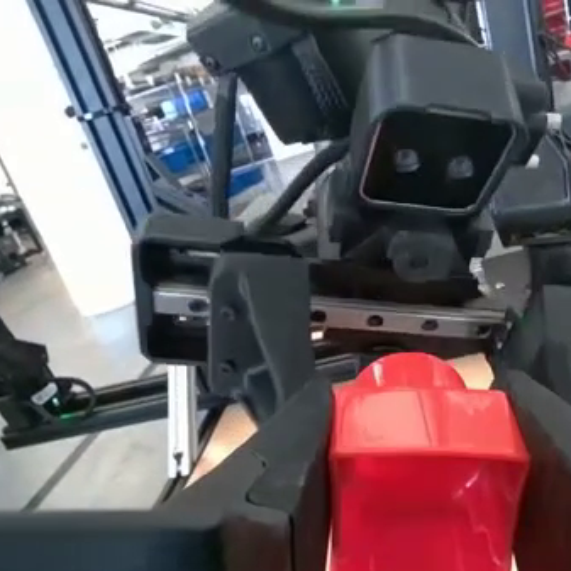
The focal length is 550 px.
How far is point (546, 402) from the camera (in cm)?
8.8
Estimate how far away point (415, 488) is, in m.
0.08
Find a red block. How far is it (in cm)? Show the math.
Position in the image: (431, 461)
Opposite edges: (330, 480), (524, 483)
Size in pixels = √((524 − 330)² + (483 − 480)²) = 194 px
Real size ≈ 2.9 cm
Distance from the camera = focal length × real size / size in pixels = 550 × 2.9 / 194 = 8.2 cm
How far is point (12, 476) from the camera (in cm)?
230.2
